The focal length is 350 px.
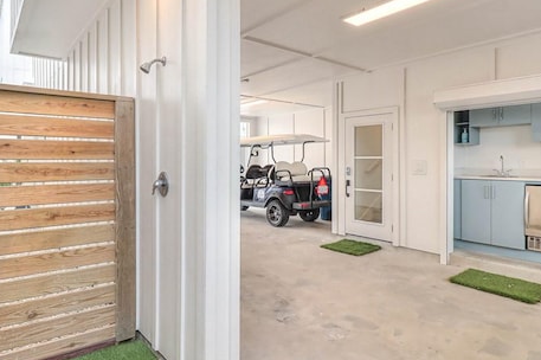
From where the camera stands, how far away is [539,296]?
11.0 ft

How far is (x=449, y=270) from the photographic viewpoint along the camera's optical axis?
4.20 metres

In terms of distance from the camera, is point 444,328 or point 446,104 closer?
point 444,328

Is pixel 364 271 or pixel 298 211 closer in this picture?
pixel 364 271

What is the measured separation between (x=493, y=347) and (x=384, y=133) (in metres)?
3.55

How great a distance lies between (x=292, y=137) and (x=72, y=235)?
520 centimetres

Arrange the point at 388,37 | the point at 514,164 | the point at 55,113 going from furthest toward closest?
the point at 514,164, the point at 388,37, the point at 55,113

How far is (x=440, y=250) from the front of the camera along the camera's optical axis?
14.7 ft

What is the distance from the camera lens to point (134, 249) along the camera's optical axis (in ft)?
8.22

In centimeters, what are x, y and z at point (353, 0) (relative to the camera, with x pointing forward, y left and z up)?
(312, -77, 166)

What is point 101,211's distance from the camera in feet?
7.84

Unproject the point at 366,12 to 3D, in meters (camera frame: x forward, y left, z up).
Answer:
(3.35, -0.95, 1.66)

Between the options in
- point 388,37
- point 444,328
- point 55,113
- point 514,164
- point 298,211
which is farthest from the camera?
point 298,211

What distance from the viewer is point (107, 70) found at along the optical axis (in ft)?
10.6

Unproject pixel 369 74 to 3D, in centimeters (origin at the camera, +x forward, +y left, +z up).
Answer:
(554, -162, 173)

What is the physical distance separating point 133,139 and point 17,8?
2546mm

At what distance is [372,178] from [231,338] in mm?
4310

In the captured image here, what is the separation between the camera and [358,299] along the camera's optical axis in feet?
11.0

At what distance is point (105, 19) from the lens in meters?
3.27

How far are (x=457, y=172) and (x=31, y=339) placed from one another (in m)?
5.74

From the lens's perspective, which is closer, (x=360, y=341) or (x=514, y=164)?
(x=360, y=341)

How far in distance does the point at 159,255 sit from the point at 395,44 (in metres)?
3.74

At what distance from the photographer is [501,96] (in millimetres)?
3810
